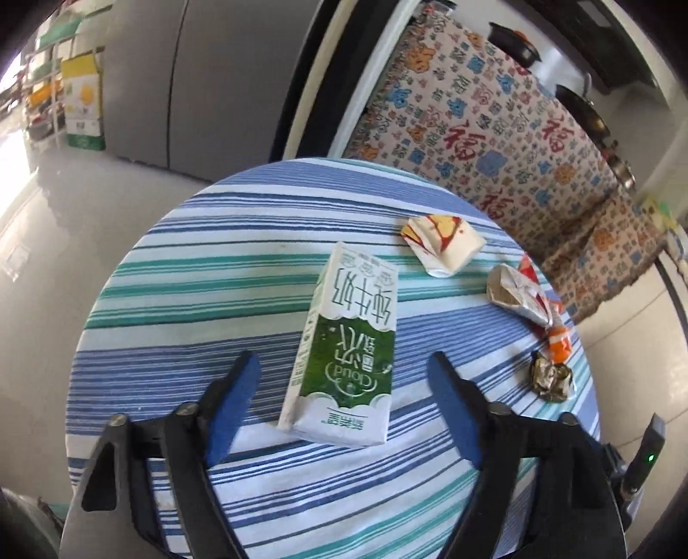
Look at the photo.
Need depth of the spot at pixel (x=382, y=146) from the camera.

68.2cm.

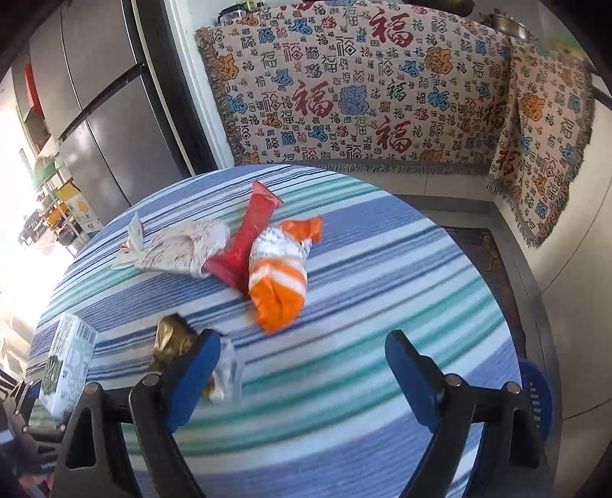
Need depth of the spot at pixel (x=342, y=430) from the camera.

12.1cm.

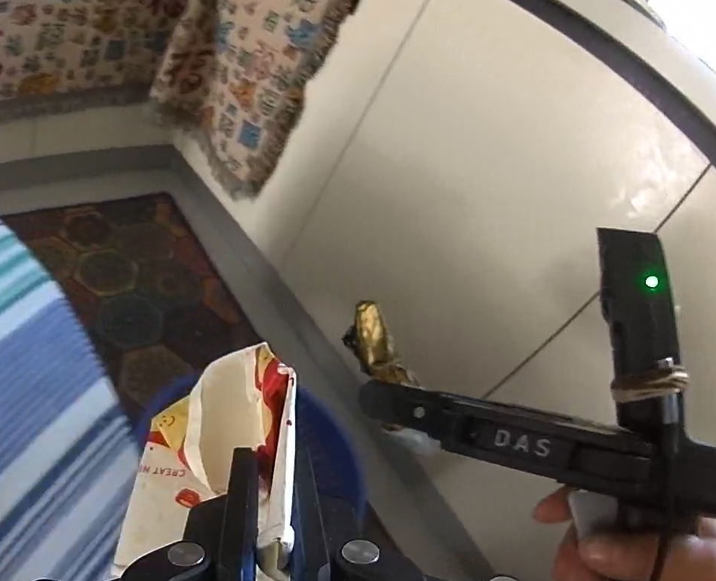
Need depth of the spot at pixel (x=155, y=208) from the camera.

99.2cm.

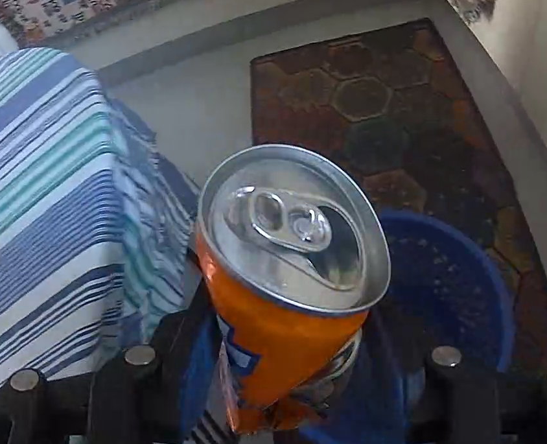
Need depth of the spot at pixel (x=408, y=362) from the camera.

7.7cm.

